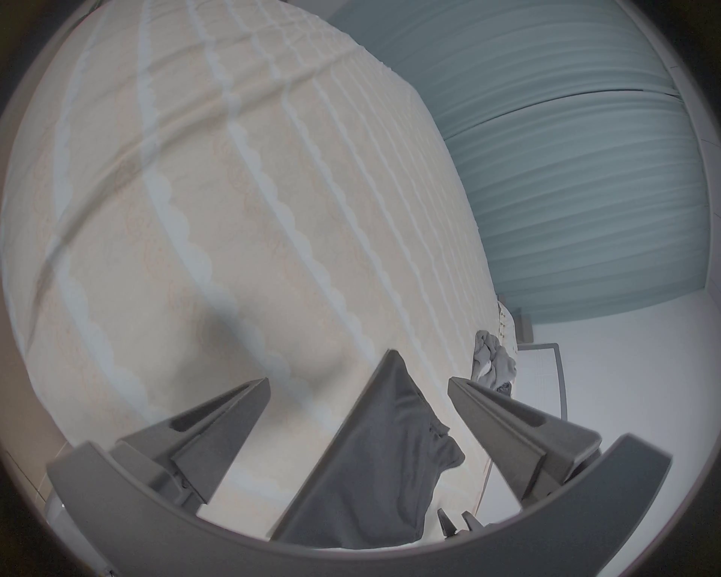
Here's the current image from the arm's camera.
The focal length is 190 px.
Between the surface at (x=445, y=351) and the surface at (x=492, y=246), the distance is 135.5 cm.
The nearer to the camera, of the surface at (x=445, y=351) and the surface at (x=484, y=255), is the surface at (x=445, y=351).
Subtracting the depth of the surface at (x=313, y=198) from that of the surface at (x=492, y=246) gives 112.9 cm.
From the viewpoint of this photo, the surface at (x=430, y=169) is 48.2 cm away.
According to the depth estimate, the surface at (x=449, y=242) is 46.9 cm from the camera.
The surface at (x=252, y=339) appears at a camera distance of 11.8 cm.
